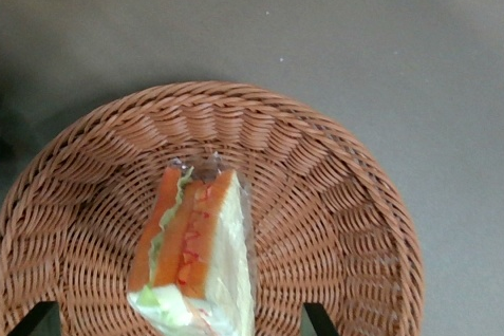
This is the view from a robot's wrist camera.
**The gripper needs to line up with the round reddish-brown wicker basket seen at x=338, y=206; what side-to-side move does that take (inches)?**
4.1in right

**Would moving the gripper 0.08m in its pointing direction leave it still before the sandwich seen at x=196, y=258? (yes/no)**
no

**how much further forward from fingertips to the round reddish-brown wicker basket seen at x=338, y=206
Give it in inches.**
about 5.5in

